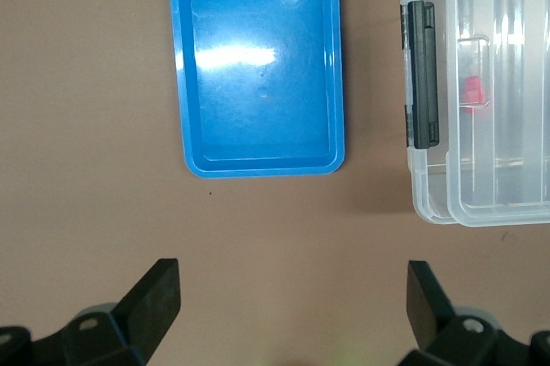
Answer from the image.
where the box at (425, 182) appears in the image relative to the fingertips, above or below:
above
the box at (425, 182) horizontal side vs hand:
right
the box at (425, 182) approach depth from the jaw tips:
317 millimeters
